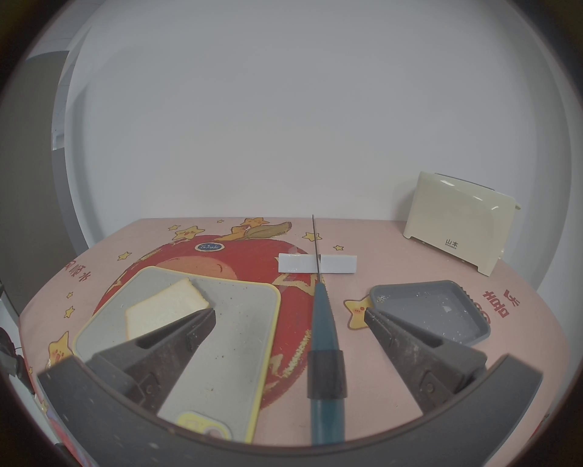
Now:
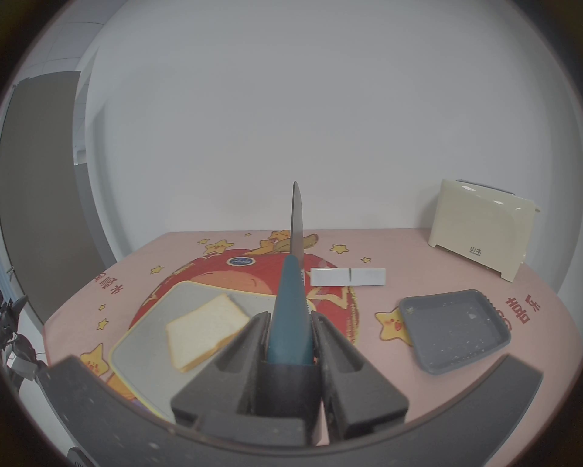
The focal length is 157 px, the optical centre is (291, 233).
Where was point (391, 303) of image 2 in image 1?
[362, 291]
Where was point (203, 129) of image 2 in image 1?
[180, 111]
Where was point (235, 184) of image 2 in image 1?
[209, 169]
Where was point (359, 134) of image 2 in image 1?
[338, 122]
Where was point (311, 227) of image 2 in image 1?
[286, 216]
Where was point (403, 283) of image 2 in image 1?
[375, 271]
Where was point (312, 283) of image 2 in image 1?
[280, 269]
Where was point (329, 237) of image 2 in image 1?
[303, 226]
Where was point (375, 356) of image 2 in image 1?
[343, 347]
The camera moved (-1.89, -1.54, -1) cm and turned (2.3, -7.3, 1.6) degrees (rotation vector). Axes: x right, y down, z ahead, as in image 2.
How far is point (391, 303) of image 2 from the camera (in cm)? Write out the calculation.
Same point in image 1: (362, 291)
Lens distortion: too large to triangulate
Estimated depth ≈ 18.3 cm
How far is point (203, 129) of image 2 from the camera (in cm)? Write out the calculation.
Same point in image 1: (180, 111)
Lens distortion: too large to triangulate
Estimated depth ≈ 37.8 cm
